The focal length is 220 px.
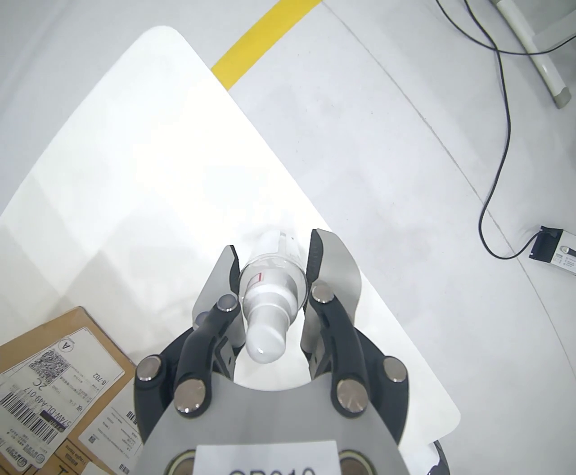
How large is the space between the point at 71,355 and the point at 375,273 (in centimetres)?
82.4

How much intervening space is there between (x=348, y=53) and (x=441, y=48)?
31.9cm

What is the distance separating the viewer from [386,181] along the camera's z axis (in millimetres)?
744

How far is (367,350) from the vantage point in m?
0.075

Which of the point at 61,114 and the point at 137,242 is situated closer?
the point at 137,242

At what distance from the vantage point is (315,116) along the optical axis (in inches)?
28.18

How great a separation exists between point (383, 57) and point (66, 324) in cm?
99.4

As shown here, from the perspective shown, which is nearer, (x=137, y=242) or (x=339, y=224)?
(x=137, y=242)

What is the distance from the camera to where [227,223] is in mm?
225

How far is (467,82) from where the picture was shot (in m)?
0.671

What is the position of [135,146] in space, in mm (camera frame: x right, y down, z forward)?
(-150, -93, 216)

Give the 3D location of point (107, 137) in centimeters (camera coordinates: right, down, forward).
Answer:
(-18.0, -10.4, 21.6)

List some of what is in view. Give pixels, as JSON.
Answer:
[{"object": "adapter", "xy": [555, 250]}, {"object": "clear bottle", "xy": [271, 286]}]

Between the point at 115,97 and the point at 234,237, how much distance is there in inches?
7.38

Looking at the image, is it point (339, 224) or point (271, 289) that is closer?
point (271, 289)

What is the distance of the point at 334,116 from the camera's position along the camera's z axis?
0.712 m

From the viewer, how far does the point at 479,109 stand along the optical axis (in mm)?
686

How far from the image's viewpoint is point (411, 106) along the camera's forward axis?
69.4 cm
